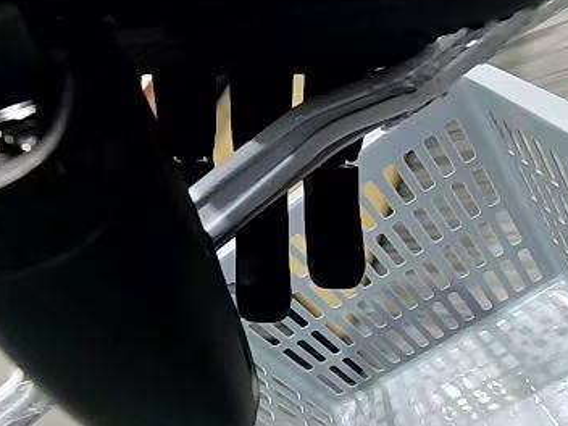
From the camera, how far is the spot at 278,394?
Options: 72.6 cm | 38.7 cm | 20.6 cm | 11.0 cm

38.7 cm

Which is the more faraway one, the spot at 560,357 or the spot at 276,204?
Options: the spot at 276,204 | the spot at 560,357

the spot at 560,357

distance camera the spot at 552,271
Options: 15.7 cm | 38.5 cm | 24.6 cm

38.5 cm

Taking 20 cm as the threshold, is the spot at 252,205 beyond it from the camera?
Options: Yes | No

No

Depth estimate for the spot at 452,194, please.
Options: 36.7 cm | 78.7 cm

36.7 cm

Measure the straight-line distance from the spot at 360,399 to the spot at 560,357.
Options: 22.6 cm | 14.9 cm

14.9 cm

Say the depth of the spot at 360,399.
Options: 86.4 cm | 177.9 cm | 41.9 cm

41.9 cm

